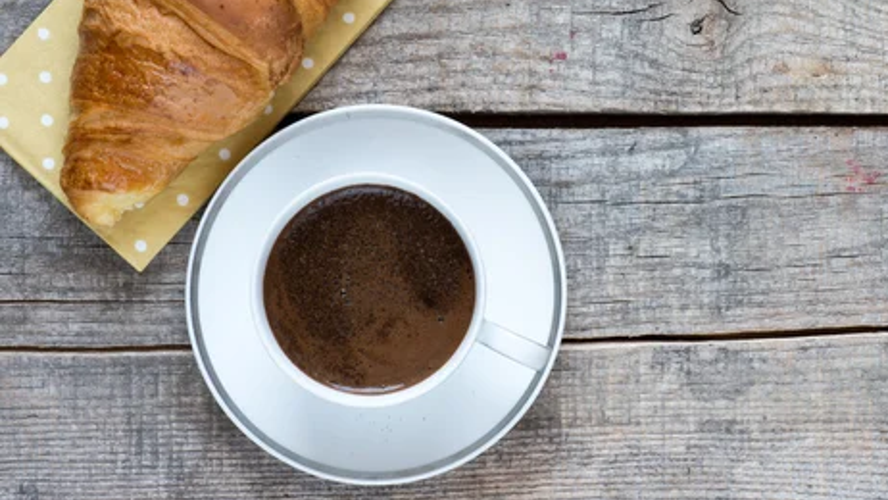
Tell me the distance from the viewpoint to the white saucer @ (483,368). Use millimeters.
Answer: 638 millimeters
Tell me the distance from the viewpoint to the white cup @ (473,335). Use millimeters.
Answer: 625 millimeters
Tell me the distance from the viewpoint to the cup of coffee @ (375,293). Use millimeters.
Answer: 628 millimeters
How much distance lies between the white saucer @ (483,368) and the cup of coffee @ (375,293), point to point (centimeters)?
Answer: 5.0 centimeters
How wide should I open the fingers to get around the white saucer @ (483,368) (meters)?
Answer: 0.142 meters
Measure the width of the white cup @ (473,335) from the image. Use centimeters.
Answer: 8.3 centimeters
